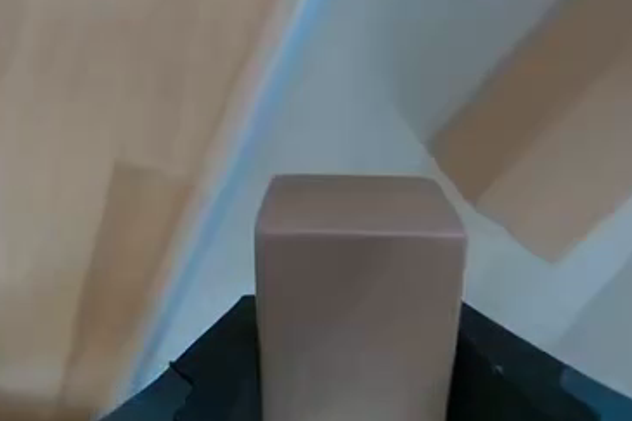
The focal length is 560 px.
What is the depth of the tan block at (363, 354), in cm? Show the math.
Real span: about 2.7 cm
Edges: (260, 354), (452, 354)
Span in pixels = 452 - 260 = 192 px
Distance = focal length * real span / span in pixels = 560 * 2.7 / 192 = 7.9 cm
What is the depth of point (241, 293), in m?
0.178
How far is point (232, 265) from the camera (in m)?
0.172
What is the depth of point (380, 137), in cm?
15.4
